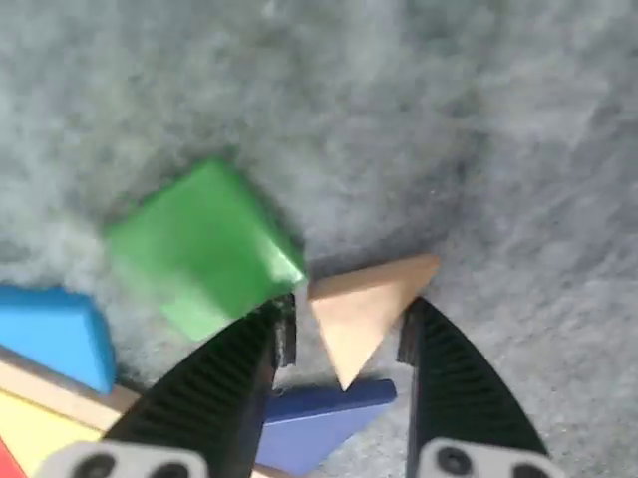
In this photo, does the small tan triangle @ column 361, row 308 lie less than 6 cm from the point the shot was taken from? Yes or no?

no

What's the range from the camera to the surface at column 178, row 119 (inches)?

3.8 in

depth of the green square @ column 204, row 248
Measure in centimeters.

10.3 cm

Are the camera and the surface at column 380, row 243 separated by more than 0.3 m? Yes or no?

no

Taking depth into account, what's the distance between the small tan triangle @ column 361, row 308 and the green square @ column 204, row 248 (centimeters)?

4.1 cm

